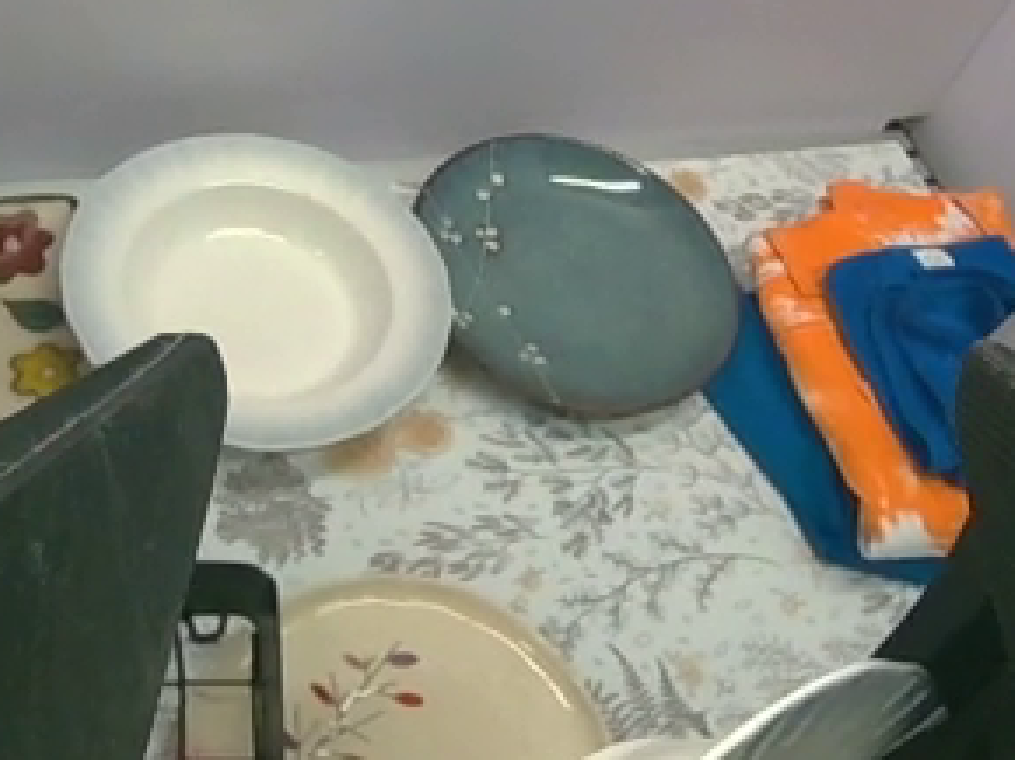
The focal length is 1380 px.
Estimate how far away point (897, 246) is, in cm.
88.5
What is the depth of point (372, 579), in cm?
68.4
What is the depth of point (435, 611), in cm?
68.7
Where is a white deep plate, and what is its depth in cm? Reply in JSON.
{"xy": [257, 243], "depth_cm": 78.5}
